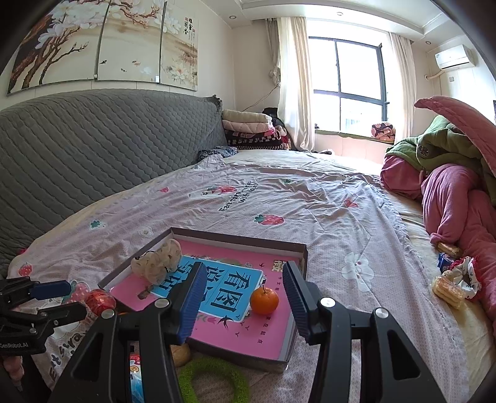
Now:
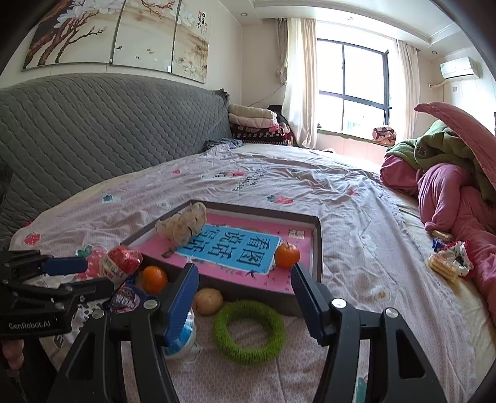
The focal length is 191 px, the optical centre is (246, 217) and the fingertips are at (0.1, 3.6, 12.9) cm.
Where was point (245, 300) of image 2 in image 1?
[209, 358]
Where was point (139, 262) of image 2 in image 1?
[112, 307]
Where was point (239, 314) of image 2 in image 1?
[204, 370]
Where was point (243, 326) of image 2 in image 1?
[210, 380]
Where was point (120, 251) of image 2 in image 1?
[94, 297]
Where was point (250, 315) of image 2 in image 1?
[216, 372]
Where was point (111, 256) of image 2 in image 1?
[87, 302]
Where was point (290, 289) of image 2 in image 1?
[264, 341]
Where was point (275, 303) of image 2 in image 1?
[243, 359]
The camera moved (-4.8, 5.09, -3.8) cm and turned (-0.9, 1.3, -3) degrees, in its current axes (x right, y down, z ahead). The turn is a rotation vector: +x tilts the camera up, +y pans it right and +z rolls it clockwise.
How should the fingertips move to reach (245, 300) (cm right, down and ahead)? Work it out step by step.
Same point in image 1: (209, 358)
Lens distortion: too large to triangulate
Depth ≈ 19.5 cm
Right of the camera ≈ -0.1 cm
Down from the camera ≈ 9.2 cm
Offset = (right, down, depth) − fingertips = (-0.1, 9.2, 19.5) − (0.1, 3.6, 12.9) = (-0.2, 5.6, 6.6) cm
Between the fingers? no
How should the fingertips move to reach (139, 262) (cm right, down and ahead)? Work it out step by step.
Same point in image 1: (112, 307)
Lens distortion: too large to triangulate
Depth ≈ 23.3 cm
Right of the camera ≈ -15.1 cm
Down from the camera ≈ 6.4 cm
Offset = (right, down, depth) − fingertips = (-15.1, 6.4, 23.3) − (0.1, 3.6, 12.9) = (-15.2, 2.8, 10.4) cm
Between the fingers? no
